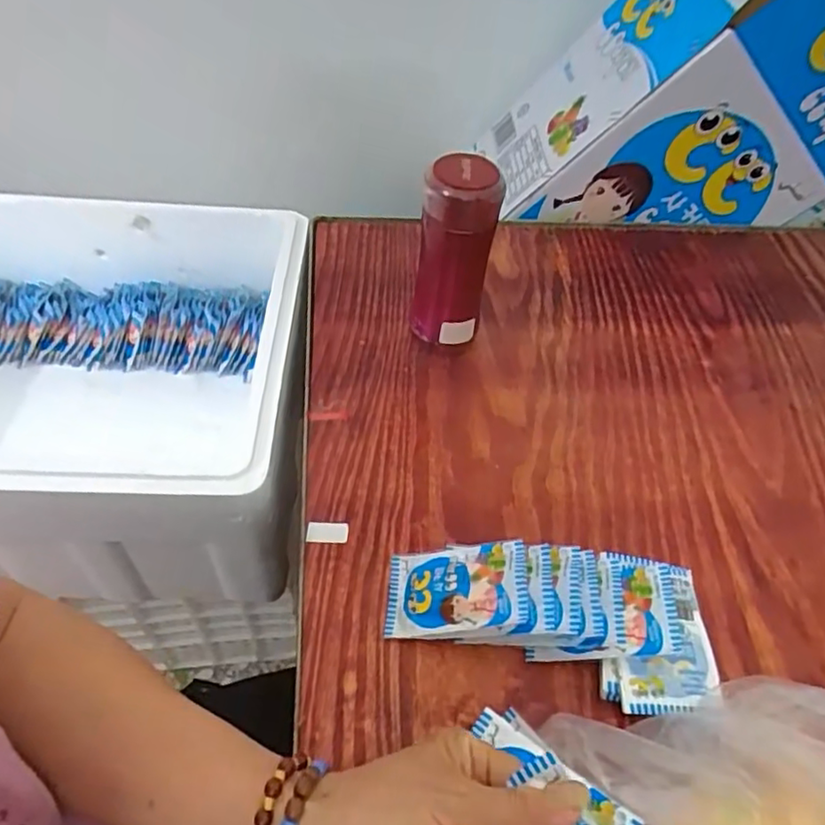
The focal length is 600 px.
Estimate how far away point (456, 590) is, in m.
0.43
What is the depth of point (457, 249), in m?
0.53
